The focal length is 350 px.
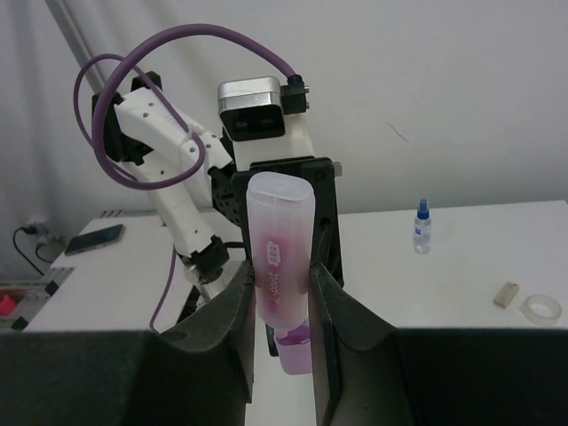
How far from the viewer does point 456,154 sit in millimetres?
829

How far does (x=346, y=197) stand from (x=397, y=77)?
13.18 inches

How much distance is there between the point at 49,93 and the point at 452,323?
1077 mm

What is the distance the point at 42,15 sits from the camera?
78.1 cm

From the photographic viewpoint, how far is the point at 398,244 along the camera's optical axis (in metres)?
0.760

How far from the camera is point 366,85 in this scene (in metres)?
0.769

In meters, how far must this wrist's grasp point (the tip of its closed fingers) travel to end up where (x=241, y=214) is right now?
0.109

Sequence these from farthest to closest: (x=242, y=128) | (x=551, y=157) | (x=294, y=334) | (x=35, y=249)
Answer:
(x=35, y=249) → (x=551, y=157) → (x=242, y=128) → (x=294, y=334)

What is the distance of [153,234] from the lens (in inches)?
37.98

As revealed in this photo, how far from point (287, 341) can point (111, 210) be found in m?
1.084

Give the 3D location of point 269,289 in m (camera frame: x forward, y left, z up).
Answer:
(0.134, 0.007, -0.029)

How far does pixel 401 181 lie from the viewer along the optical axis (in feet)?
2.954

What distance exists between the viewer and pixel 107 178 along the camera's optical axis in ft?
3.429

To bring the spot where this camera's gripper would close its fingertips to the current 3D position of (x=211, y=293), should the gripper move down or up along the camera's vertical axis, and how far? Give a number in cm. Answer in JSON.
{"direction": "down", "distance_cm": 12.8}

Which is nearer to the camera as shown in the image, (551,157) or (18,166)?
(551,157)

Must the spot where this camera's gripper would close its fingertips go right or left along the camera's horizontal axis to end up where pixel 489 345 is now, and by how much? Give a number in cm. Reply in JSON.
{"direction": "right", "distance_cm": 2.1}

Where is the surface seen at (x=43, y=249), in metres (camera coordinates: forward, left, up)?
(1.217, 0.862, -0.122)

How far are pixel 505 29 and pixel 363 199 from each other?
1.566 feet

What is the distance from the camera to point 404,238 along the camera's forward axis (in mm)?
770

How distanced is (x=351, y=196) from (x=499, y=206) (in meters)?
0.353

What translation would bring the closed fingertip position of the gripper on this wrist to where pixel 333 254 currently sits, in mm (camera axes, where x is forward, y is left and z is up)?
(117, -36, -6)

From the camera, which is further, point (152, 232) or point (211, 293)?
point (152, 232)

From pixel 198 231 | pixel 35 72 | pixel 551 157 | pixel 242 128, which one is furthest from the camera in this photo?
pixel 35 72

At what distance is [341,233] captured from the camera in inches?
32.65

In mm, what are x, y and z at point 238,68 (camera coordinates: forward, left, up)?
(796, 115, 336)

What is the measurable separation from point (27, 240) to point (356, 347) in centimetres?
148.4
